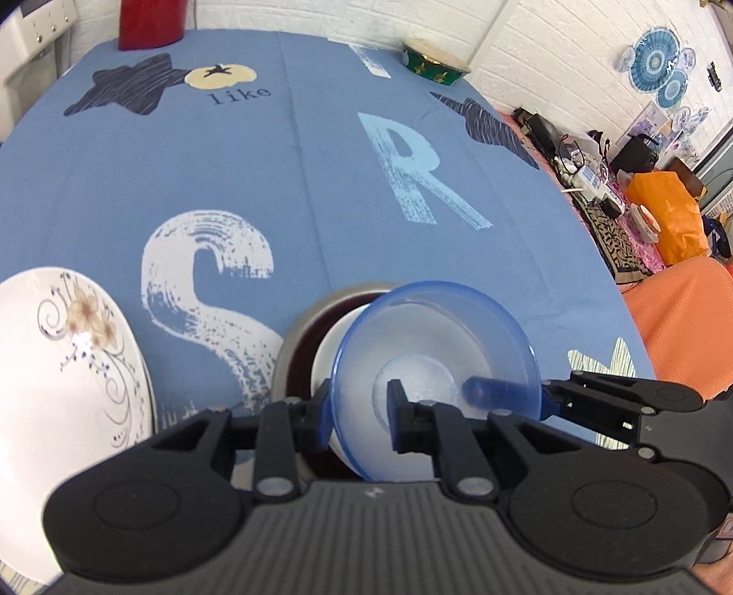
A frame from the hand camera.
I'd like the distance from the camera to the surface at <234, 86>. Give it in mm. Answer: 360 mm
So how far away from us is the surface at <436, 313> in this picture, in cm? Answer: 17.2 cm
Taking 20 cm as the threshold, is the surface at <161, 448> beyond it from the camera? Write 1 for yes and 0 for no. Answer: 0
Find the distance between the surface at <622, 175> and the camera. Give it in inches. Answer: 41.1 in
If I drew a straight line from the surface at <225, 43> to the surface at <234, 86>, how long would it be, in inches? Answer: 8.4 in
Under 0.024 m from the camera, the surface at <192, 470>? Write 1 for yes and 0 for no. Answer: 0
